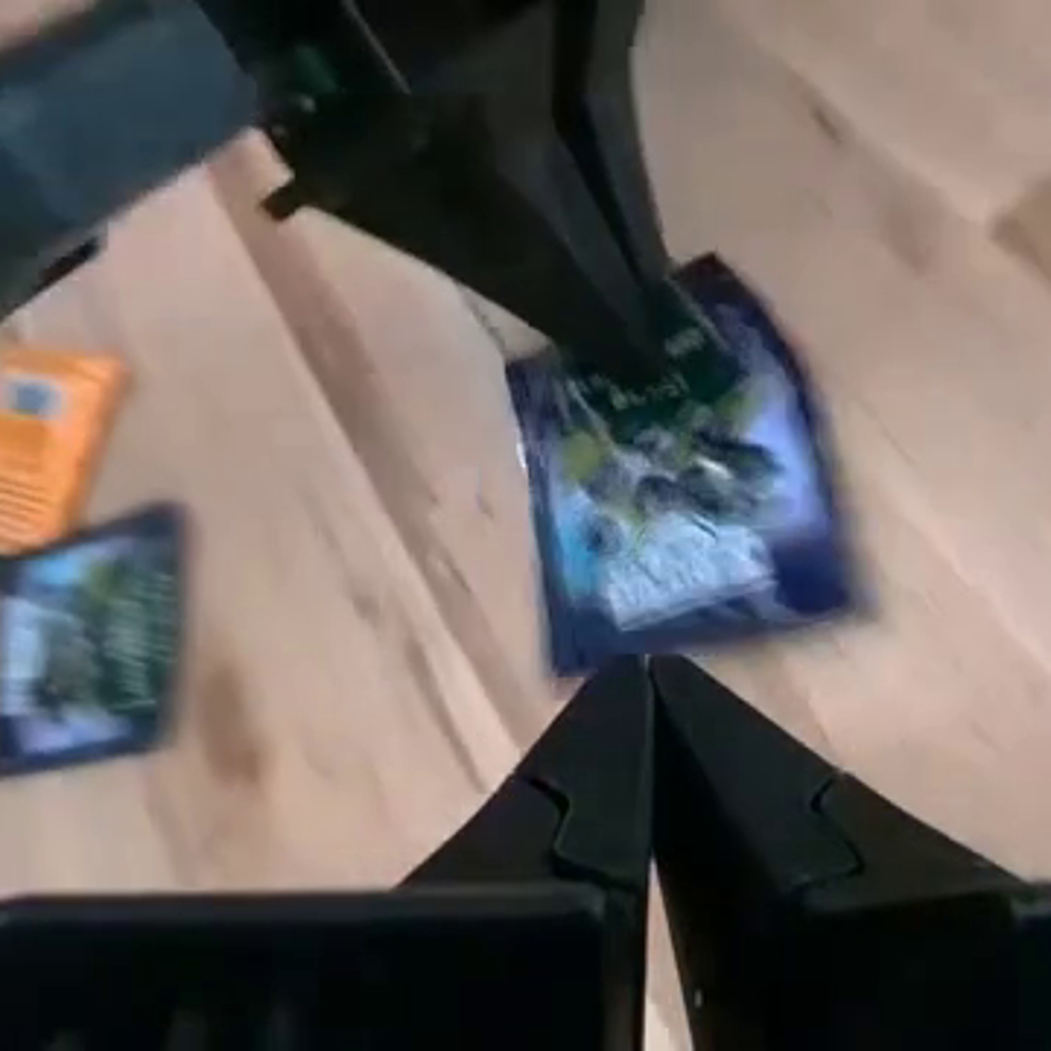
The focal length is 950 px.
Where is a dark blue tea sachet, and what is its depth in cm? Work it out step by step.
Position in the image: (684, 489)
Edge pixels: (531, 490), (819, 428)
Size in pixels = √((819 - 531)² + (490 - 428)²) = 295 px
Actual size ≈ 6.2 cm
Depth = focal length · actual size / size in pixels = 950 · 6.2 / 295 = 20.0 cm
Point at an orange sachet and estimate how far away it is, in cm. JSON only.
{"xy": [33, 453], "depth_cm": 28.6}
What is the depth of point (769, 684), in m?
0.172
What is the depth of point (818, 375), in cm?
18.2
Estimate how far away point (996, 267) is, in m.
0.171
